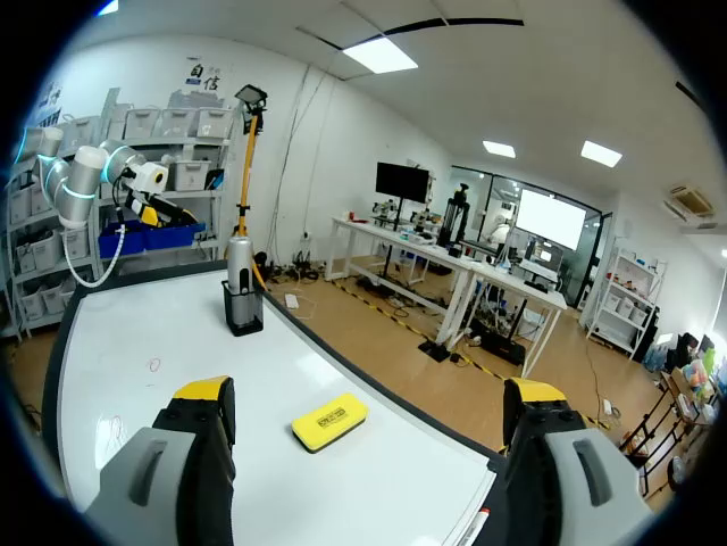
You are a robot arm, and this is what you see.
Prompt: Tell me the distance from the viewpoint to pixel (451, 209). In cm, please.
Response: 392.9cm

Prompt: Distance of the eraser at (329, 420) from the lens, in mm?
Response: 280mm

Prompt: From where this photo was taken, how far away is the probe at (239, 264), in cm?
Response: 40.1cm

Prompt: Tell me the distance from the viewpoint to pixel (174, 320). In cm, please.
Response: 40.4cm

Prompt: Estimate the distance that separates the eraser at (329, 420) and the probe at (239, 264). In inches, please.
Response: 12.3in

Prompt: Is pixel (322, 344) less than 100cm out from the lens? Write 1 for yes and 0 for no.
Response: 1

